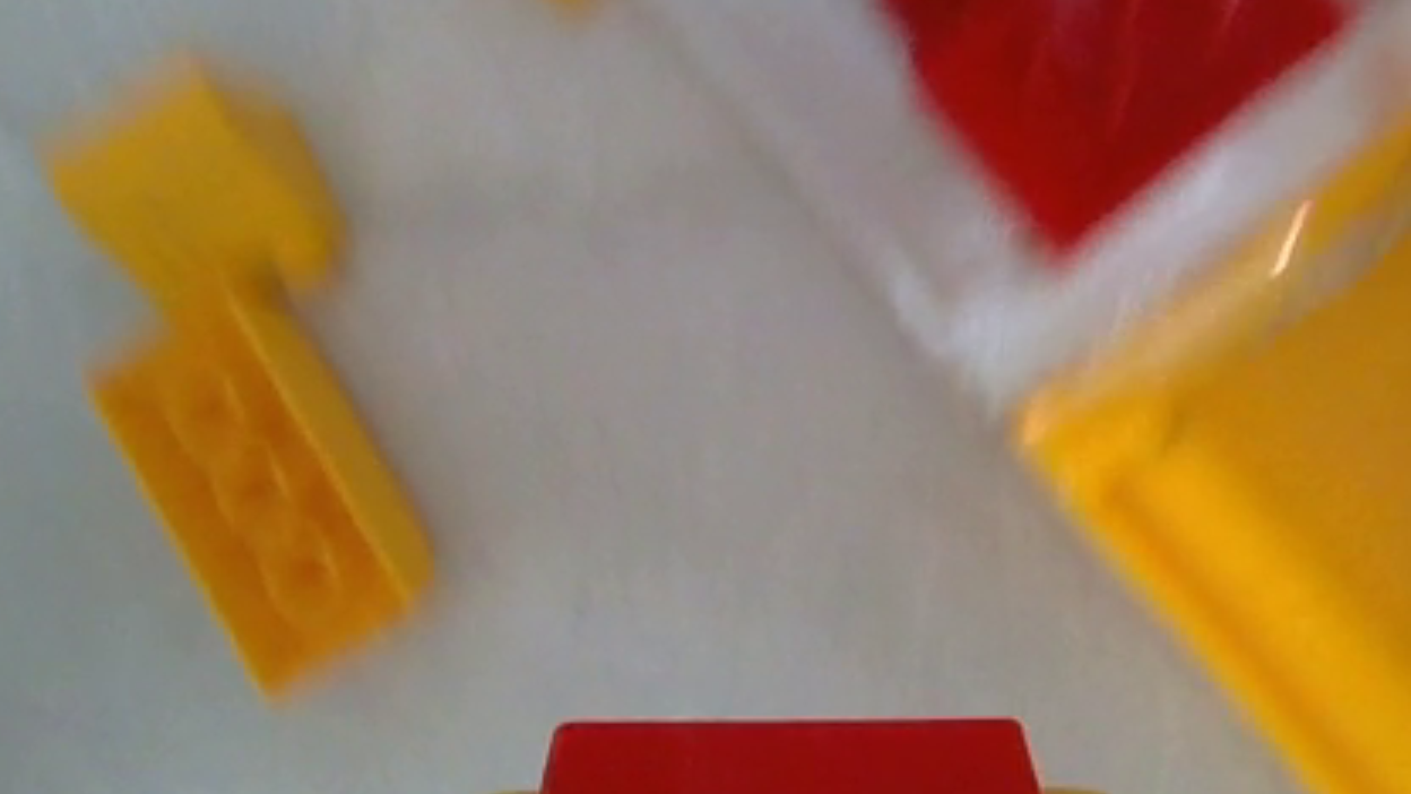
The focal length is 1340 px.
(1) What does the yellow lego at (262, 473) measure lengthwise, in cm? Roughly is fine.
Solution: 6 cm
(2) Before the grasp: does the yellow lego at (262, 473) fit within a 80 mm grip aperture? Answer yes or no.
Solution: yes
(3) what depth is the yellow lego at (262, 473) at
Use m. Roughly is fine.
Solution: 0.22 m
